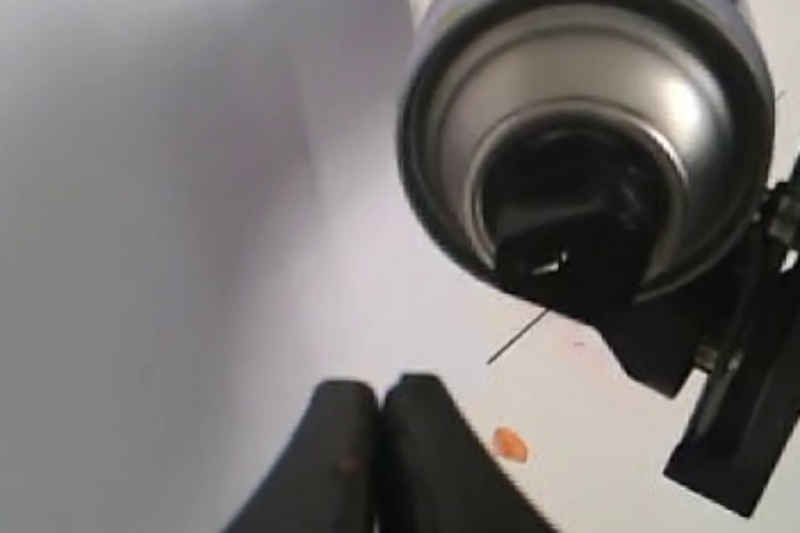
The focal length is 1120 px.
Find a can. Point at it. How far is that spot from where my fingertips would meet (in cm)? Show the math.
Where the fingertips would meet: pixel (386, 504), depth: about 12.0 cm
Can: pixel (584, 14), depth: about 15.9 cm
Ahead = object depth - fingertip depth = 15.9 - 12.0 = 3.9 cm
Right of the fingertips: about 2.9 cm
Down from the fingertips: about -5.9 cm
Distance = sqrt(ahead^2 + right^2 + down^2) = sqrt(3.9^2 + 2.9^2 + (-5.9)^2) = 7.6 cm
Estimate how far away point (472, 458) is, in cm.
9.7
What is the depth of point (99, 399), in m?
0.230
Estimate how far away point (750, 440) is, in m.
0.218
